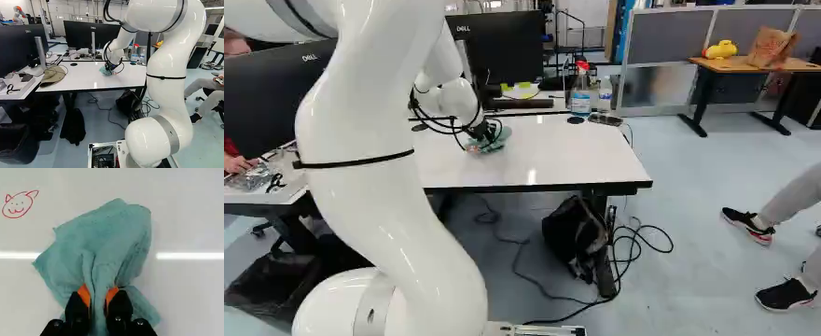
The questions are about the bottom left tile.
Determine whether the red doodle @ [18, 204] is wider than 0.1 meters. Yes or no? -> no
Give the 3D distance separating the red doodle @ [18, 204] and the desk @ [210, 316]. Tell me briefly. -> Straight line: 0.374 meters.
Can you tell how far the desk @ [210, 316] is from the camera? Answer in a sentence. -> That's 0.187 meters.
